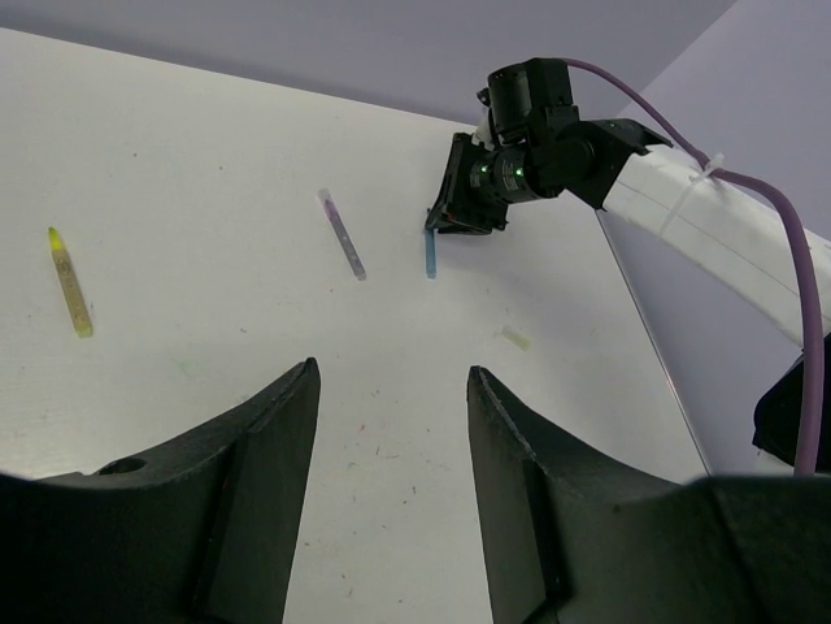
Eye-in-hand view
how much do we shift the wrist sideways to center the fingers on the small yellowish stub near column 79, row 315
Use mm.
279 mm left
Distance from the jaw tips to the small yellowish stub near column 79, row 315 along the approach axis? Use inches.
approx. 7.3 in
